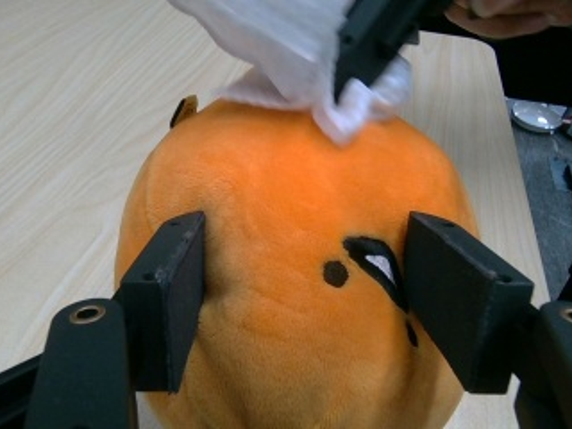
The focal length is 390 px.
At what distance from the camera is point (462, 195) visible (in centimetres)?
11.8

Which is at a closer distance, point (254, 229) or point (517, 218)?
point (254, 229)

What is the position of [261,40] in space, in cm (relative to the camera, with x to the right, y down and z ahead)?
(-0.6, -4.6, 10.2)

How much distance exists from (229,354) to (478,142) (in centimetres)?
26.2

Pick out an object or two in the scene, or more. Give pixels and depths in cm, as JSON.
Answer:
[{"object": "plush toy", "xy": [286, 233], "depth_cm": 8.9}]

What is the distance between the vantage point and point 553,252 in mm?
1115

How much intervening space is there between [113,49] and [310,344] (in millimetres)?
359

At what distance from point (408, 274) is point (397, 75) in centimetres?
6.6

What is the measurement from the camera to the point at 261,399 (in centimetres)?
8.1

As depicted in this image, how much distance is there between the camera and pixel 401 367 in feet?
0.284

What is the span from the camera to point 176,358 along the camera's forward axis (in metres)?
0.070

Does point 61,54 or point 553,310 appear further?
point 61,54

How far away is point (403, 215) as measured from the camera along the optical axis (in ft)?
0.323

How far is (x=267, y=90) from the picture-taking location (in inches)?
4.07

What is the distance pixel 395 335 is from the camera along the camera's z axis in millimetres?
88

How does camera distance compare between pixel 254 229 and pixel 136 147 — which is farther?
pixel 136 147

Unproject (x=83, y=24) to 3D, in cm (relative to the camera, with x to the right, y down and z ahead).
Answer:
(-20.5, -19.3, 38.3)

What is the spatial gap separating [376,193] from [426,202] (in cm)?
1.5
